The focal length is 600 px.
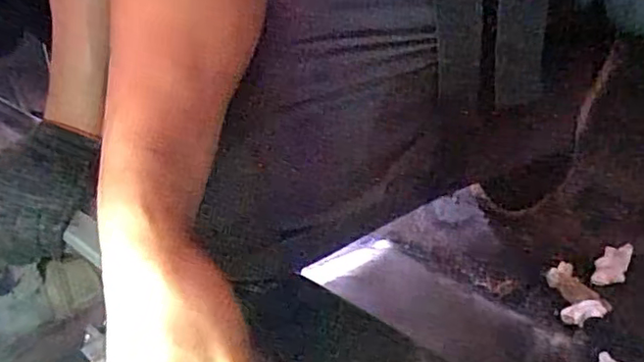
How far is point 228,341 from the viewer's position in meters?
0.27

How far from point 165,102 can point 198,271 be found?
0.09 m

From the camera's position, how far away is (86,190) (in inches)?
20.42

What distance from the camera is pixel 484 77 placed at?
0.40 m

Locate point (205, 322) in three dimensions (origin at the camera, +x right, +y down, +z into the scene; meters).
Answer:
(-0.052, 0.063, 0.265)

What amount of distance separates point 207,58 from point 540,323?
37.6 cm

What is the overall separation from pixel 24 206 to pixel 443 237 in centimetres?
41.0

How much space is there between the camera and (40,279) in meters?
0.62

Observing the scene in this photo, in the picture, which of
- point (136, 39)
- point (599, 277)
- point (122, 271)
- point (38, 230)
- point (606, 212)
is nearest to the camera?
point (122, 271)

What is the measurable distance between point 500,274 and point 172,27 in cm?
42.1

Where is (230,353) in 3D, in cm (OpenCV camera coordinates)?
(-4.1, 7.8, 26.9)

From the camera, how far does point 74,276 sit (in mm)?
651

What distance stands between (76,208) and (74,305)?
0.686 ft

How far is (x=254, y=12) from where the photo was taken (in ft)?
1.19

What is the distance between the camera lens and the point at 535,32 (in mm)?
386

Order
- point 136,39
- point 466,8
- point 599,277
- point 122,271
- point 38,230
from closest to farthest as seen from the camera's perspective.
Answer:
1. point 122,271
2. point 136,39
3. point 466,8
4. point 38,230
5. point 599,277

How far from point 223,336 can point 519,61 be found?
0.26 metres

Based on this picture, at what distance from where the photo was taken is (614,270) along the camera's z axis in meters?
0.58

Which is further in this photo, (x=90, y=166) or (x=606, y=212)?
(x=606, y=212)

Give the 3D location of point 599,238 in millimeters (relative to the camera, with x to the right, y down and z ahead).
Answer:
(284, 59, 628)

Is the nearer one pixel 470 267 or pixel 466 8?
pixel 466 8

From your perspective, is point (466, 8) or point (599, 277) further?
point (599, 277)

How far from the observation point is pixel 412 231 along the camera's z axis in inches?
25.63
